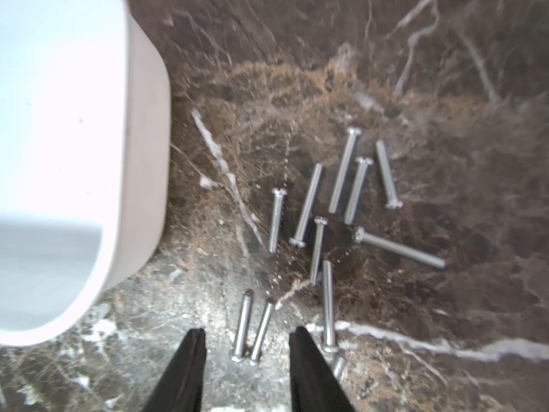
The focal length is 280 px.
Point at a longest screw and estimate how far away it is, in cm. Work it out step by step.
Position in the image: (361, 237)
Edge pixels: (355, 233), (445, 262)
Apparent size = √((445 - 355)² + (262 - 233)²) = 95 px
Physical size ≈ 4.4 cm
Depth = focal length × physical size / apparent size = 280 × 4.4 / 95 = 13.0 cm
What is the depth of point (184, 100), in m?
0.171
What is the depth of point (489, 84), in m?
0.137
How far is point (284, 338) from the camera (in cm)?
15.4
